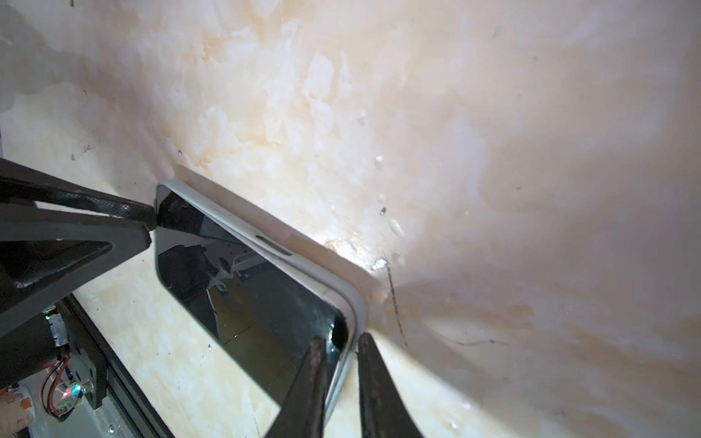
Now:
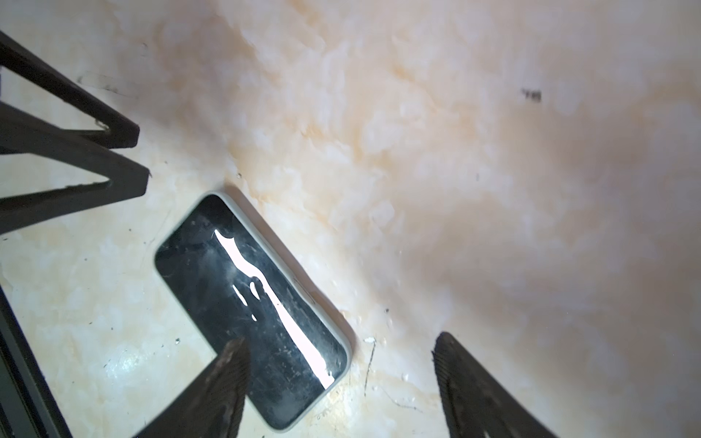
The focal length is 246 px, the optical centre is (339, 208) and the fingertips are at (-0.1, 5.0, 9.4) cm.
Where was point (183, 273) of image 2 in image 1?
[178, 278]
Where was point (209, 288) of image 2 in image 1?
[196, 284]
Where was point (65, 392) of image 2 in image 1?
[169, 417]
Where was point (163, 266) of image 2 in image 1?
[165, 279]
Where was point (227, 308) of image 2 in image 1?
[217, 298]
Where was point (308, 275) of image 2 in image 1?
[276, 218]
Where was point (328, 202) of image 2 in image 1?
[256, 115]
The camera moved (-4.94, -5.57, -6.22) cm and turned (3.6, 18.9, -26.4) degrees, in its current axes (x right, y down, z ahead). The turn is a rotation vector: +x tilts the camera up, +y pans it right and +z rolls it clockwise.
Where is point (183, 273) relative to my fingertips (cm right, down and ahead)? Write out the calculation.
In image 1: (178, 278)
Lens distortion: small
Without the rotation = (178, 278) rotated by (-3.6, -18.9, 26.4) degrees = (-6, 190)
Parallax in x = -6 - 183 = -189 px
Pixels from centre = -6 - 339 = -345 px
Depth = (focal length * move right - pixels from centre * move ahead) / parallax = (246 * (-4.94) - (-345) * (-6.22)) / (-189) = (-1215.24 - 2145.9) / (-189) = -3361.14 / (-189) = 17.8 cm
Right of the camera ~ -11.2 cm
Down from the camera ~ 4.4 cm
Offset = (right, down, depth) - fingertips = (-11.2, 4.4, 17.8) - (-0.1, 5.0, 9.4) = (-11.1, -0.6, 8.4) cm
If I closed now, would that point be between the fingertips? no
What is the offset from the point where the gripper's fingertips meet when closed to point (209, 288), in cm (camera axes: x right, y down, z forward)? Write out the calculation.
In image 1: (196, 284)
Lens distortion: small
Without the rotation = (196, 284) rotated by (-3.6, -18.9, 26.4) degrees = (20, 209)
Parallax in x = 20 - 209 = -189 px
Pixels from centre = 20 - 339 = -319 px
Depth = (focal length * move right - pixels from centre * move ahead) / parallax = (246 * (-4.94) - (-319) * (-6.22)) / (-189) = (-1215.24 - 1984.18) / (-189) = -3199.42 / (-189) = 16.9 cm
Right of the camera ~ -9.0 cm
Down from the camera ~ 5.2 cm
Offset = (right, down, depth) - fingertips = (-9.0, 5.2, 16.9) - (-0.1, 5.0, 9.4) = (-8.9, 0.2, 7.5) cm
If I closed now, would that point be between the fingertips? no
